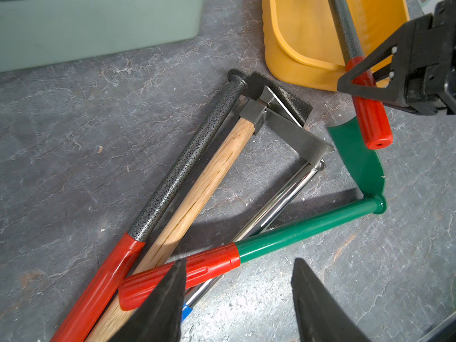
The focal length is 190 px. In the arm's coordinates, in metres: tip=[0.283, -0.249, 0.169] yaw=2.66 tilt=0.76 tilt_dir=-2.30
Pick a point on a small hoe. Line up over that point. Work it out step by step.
Small hoe: at (372, 118)
Spot straight below the gripper: (213, 246)
Error right in the image ~ 0.164 m
Error up in the image ~ 0.125 m
Image right, in the arm's axes = (cos(yaw), sin(yaw)) = (cos(2.66), sin(2.66)) = (-0.886, 0.463)
Image up, in the arm's axes = (-sin(yaw), cos(yaw)) = (-0.463, -0.886)
Move = error right * image right + error up * image up = 0.164 * (-0.886, 0.463) + 0.125 * (-0.463, -0.886) = (-0.203, -0.035) m
Target = tip + move = (0.283, -0.249) + (-0.203, -0.035) = (0.080, -0.284) m
Distance to move = sqrt((-0.203)**2 + (-0.035)**2) = 0.206 m
Already lined up (within 0.02 m)? 0.206 >= 0.02, so no
